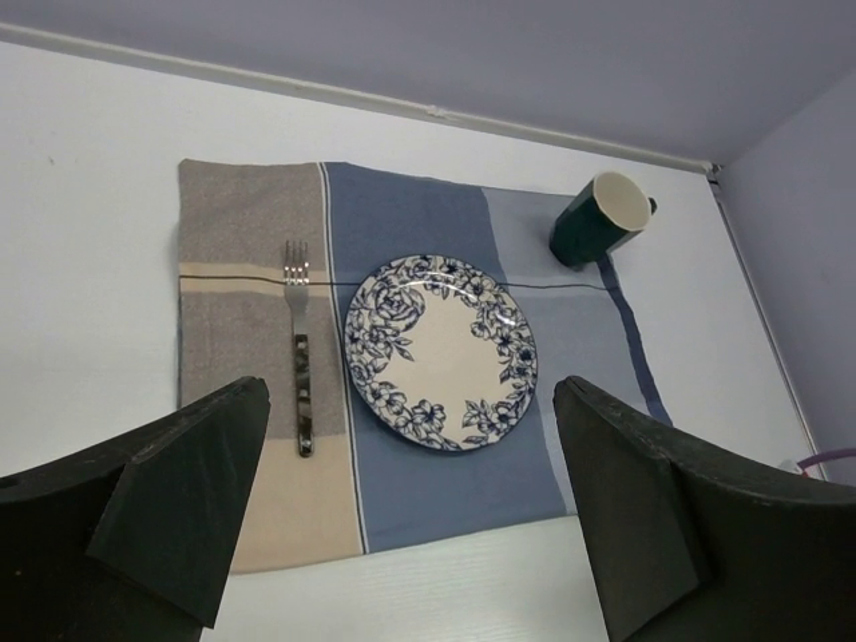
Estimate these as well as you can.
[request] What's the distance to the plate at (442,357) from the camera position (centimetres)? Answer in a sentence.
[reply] The plate at (442,357) sits 54.7 cm from the camera.
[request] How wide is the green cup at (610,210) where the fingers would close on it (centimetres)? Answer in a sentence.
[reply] To fit around the green cup at (610,210), the fingers should spread 7.4 cm.
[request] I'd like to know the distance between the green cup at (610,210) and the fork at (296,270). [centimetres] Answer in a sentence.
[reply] distance from the green cup at (610,210) to the fork at (296,270) is roughly 34.7 cm
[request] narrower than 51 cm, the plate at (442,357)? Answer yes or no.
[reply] yes
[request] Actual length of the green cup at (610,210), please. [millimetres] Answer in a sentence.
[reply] The physical length of the green cup at (610,210) comes to roughly 124 mm.
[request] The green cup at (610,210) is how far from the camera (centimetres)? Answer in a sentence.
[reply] The green cup at (610,210) lies at roughly 58.0 cm from the camera.
